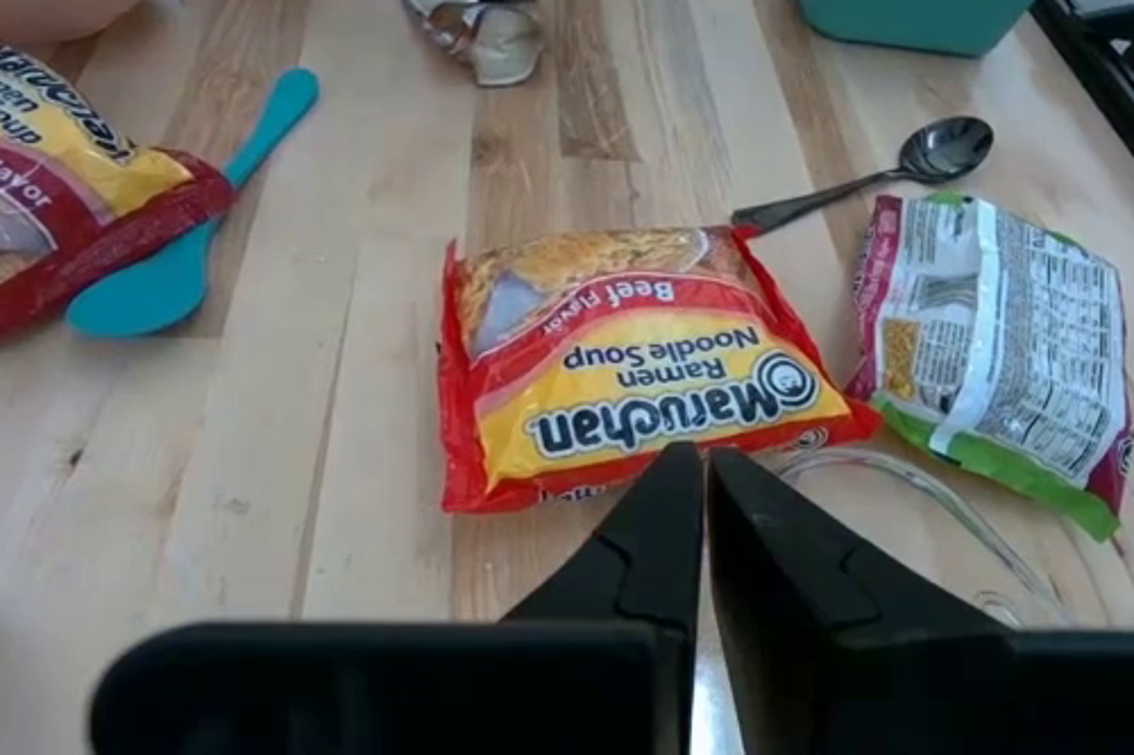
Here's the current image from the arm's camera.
If the yellow-and-red Maruchan ramen packet located at <615, 382> got shoved away from the green-and-white packet located at <1001, 348>, would it move to the right from the camera's view?
no
When shrinking the frame from the left edge only, which survives the crop longest, the green-and-white packet located at <1001, 348> or the yellow-and-red Maruchan ramen packet located at <615, 382>?
the green-and-white packet
